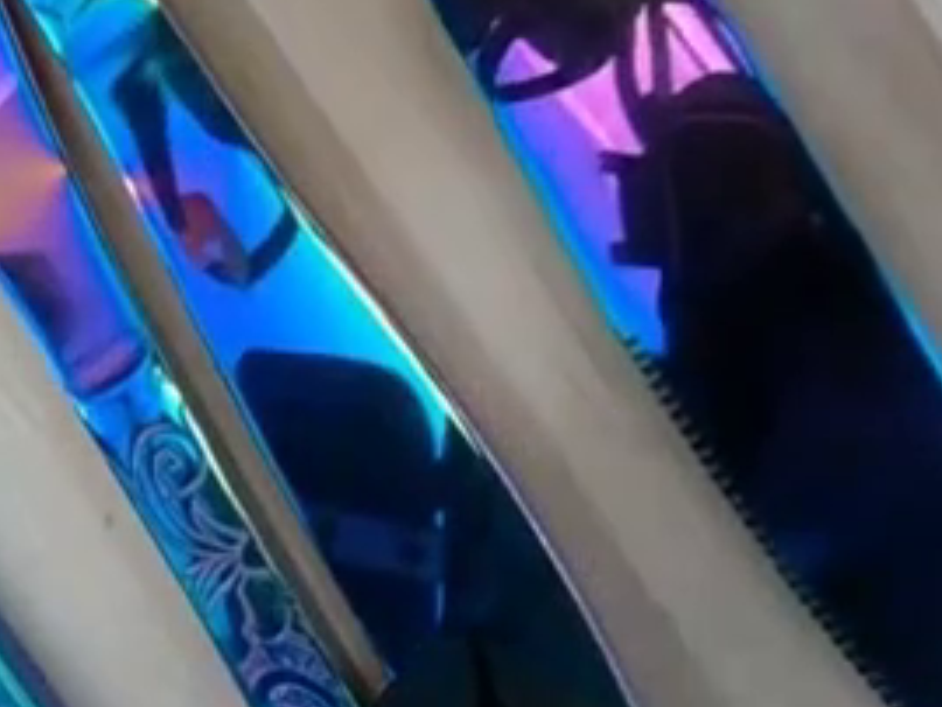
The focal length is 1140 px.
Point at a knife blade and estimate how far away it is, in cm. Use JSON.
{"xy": [744, 292], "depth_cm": 8.7}
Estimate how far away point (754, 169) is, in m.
0.085
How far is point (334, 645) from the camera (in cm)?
10.5
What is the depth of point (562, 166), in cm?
8.8
